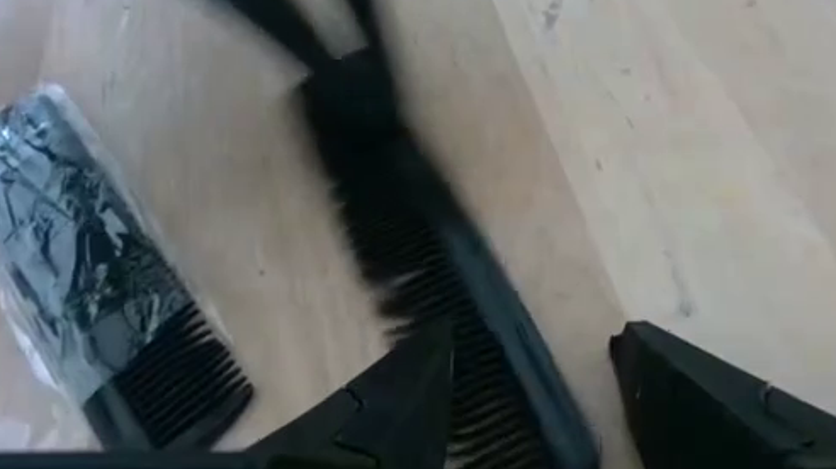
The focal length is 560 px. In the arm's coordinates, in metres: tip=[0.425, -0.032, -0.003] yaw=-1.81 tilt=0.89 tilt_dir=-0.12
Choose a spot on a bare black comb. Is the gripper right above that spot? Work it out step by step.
Bare black comb: pixel (488, 332)
Where the gripper would land: (530, 343)
Gap right in the image ≈ -0.007 m
Gap up in the image ≈ 0.000 m
Image right, in the arm's axes = (cos(yaw), sin(yaw)) = (cos(-1.81), sin(-1.81)) = (-0.237, -0.972)
Image up, in the arm's axes = (-sin(yaw), cos(yaw)) = (0.972, -0.237)
Move = gap right * image right + gap up * image up = -0.007 * (-0.237, -0.972) + 0.000 * (0.972, -0.237) = (0.002, 0.007) m
Target = tip + move = (0.425, -0.032) + (0.002, 0.007) = (0.427, -0.025) m
Distance to move = sqrt(0.002^2 + 0.007^2) = 0.007 m
Lined up (within 0.02 m)? 0.007 < 0.02, so yes
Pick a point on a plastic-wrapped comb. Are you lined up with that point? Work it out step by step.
Plastic-wrapped comb: pixel (96, 284)
Where the gripper would land: (530, 343)
Gap right in the image ≈ -0.087 m
Gap up in the image ≈ 0.012 m
Image right, in the arm's axes = (cos(yaw), sin(yaw)) = (cos(-1.81), sin(-1.81)) = (-0.237, -0.972)
Image up, in the arm's axes = (-sin(yaw), cos(yaw)) = (0.972, -0.237)
Move = gap right * image right + gap up * image up = -0.087 * (-0.237, -0.972) + 0.012 * (0.972, -0.237) = (0.032, 0.082) m
Target = tip + move = (0.425, -0.032) + (0.032, 0.082) = (0.457, 0.050) m
Distance to move = sqrt(0.032^2 + 0.082^2) = 0.088 m
Lined up (within 0.02 m)? 0.088 >= 0.02, so no
